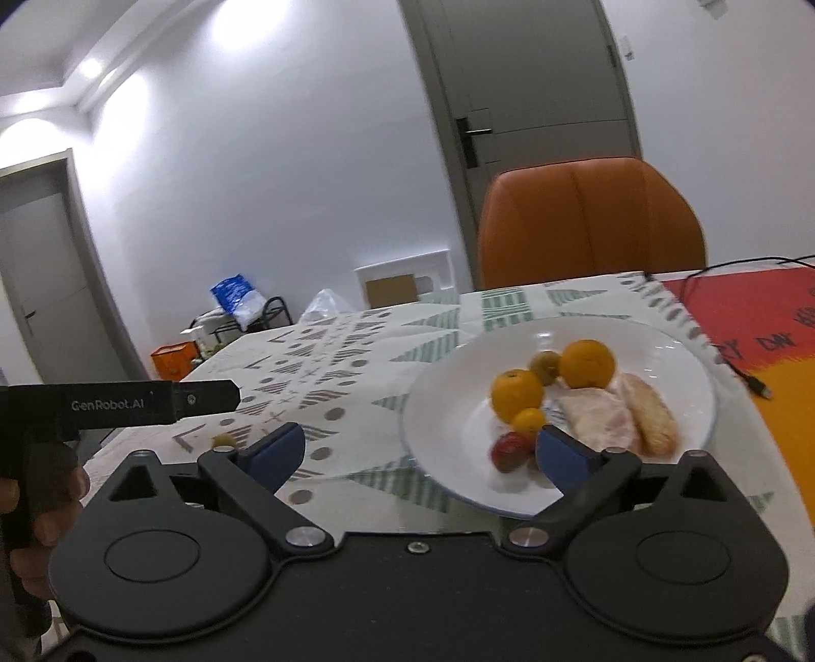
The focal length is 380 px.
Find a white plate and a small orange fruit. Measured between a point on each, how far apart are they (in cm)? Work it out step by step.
White plate: at (451, 428), depth ≈ 25.9 cm
Small orange fruit: at (516, 391), depth ≈ 24.9 cm
Offset across the image ≈ 5.0 cm
Depth offset = 25.9 - 24.9 = 1.0 cm
Distance = sqrt(offset across the image^2 + depth offset^2) = sqrt(5.0^2 + 1.0^2) = 5.1 cm
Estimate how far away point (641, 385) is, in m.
0.21
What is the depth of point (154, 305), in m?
2.23
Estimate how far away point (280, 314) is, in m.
1.99
